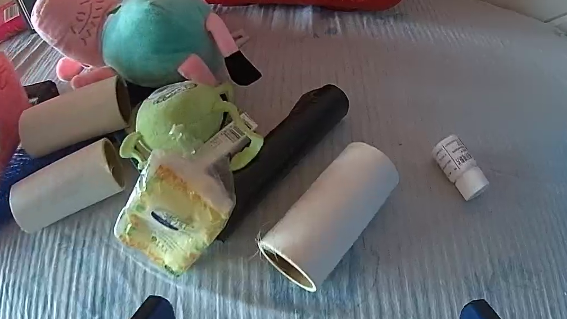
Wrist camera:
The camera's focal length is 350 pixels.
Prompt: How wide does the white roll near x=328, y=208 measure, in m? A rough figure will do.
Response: roughly 0.04 metres

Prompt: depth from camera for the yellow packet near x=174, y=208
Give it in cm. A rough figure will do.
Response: roughly 19 centimetres

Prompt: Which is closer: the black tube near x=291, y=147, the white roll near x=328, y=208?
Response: the white roll

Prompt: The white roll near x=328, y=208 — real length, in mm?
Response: roughly 108 millimetres

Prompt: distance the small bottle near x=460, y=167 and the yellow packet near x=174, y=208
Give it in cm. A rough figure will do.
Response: roughly 21 centimetres

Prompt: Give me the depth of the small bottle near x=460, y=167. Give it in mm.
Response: roughly 257 millimetres

